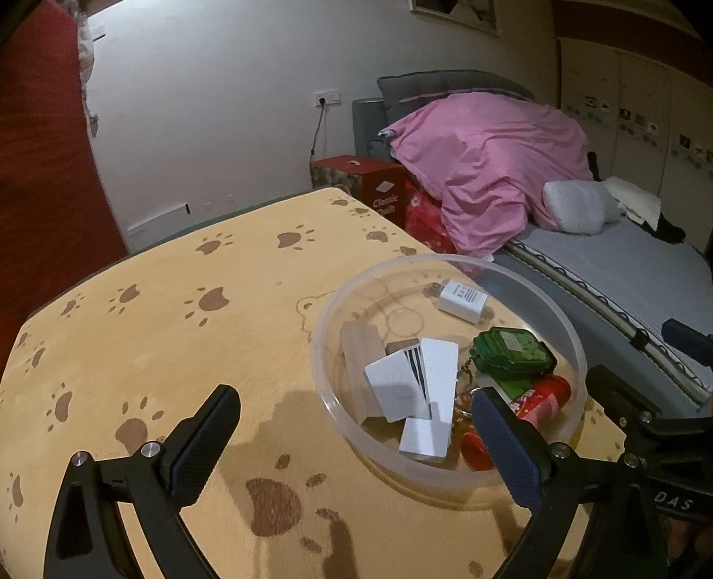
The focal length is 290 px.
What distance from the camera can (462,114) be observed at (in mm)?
1229

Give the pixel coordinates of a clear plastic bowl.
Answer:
[335, 311]

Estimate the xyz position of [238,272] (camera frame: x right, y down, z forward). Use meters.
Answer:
(-0.150, -0.022, 0.350)

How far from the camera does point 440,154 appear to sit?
1207mm

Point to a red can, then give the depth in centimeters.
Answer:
(543, 398), 15.9 centimeters

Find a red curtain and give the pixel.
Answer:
(28,174)

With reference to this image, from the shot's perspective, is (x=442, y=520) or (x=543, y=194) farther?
(x=543, y=194)

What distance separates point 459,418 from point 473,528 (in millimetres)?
79

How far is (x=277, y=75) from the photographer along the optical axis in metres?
1.277

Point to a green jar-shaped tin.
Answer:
[515,353]

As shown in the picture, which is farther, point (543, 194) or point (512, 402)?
point (543, 194)

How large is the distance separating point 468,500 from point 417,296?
0.203m

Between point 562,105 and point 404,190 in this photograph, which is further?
point 562,105

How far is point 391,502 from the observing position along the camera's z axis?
0.148 metres

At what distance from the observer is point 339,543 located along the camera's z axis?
0.127m

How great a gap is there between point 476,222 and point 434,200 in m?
0.298

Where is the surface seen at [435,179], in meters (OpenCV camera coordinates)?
(0.365, -0.514, 1.258)

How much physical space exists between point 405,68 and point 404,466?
85.55 inches

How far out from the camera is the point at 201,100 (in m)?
1.161

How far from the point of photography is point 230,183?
150.0cm

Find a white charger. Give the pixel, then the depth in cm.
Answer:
(463,299), 26.0 cm

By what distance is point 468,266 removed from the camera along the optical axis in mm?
292

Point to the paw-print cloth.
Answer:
(141,325)
